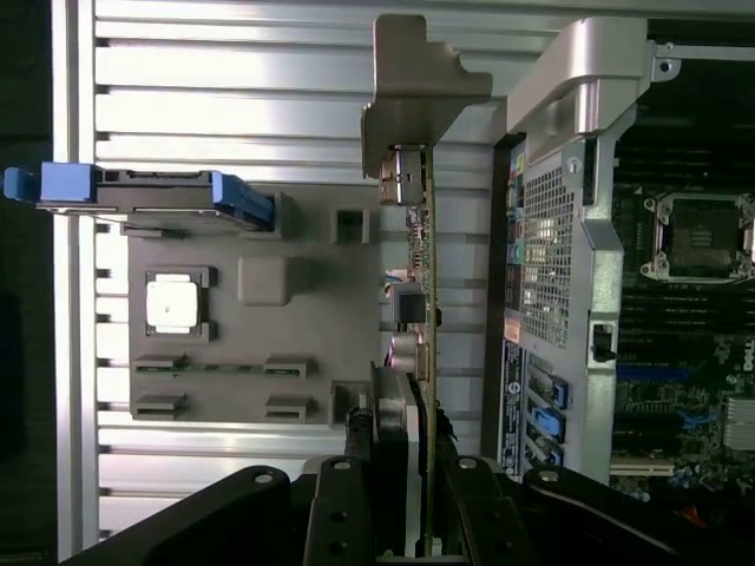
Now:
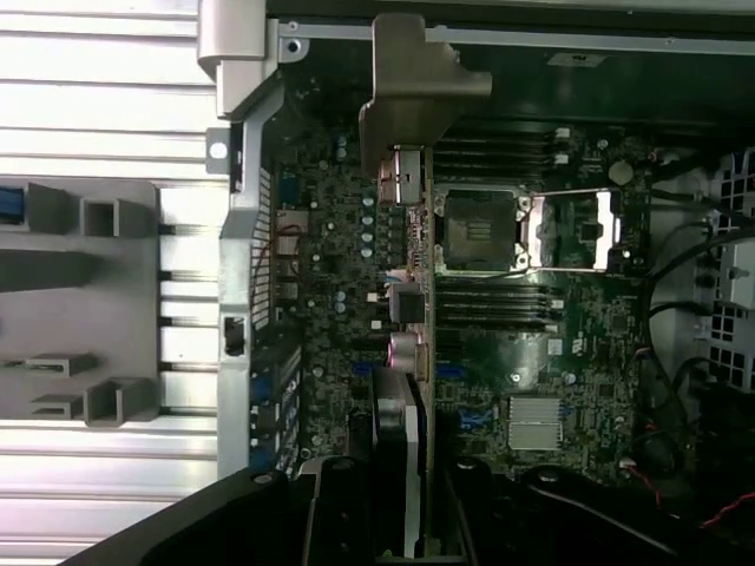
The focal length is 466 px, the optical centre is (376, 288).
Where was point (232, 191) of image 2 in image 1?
[584, 204]
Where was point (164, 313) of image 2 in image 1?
[382, 318]
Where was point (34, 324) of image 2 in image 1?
[258, 329]
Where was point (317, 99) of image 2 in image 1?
hidden
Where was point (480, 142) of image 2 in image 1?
[705, 152]
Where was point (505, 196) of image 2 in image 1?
[726, 205]
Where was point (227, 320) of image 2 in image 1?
[596, 327]
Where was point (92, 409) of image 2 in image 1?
[335, 413]
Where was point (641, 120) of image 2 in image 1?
out of view
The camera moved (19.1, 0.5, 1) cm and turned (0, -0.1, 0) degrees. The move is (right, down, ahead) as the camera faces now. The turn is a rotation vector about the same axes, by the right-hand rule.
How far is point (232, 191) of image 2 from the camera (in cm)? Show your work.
In image 1: (584, 204)
Lens distortion: small
With the camera's turn undone = (584, 204) rotated by (0, 0.1, 0) degrees = (585, 204)
Parallax in x = 585 - 232 = 353 px
Pixels from centre = 585 - 376 = 209 px
Depth = (focal length · move right - pixels from centre · move ahead) / parallax = (466 · 19.1 - 209 · 1) / 353 = (8900.6 - 209) / 353 = 8691.6 / 353 = 24.6 cm
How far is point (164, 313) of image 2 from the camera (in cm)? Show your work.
In image 1: (382, 318)
Lens distortion: small
With the camera's turn undone = (382, 318) rotated by (0, 0.1, 0) degrees = (383, 318)
Parallax in x = 383 - 164 = 219 px
Pixels from centre = 383 - 376 = 7 px
Depth = (focal length · move right - pixels from centre · move ahead) / parallax = (466 · 19.1 - 7 · 1) / 219 = (8900.6 - 7) / 219 = 8893.6 / 219 = 40.6 cm
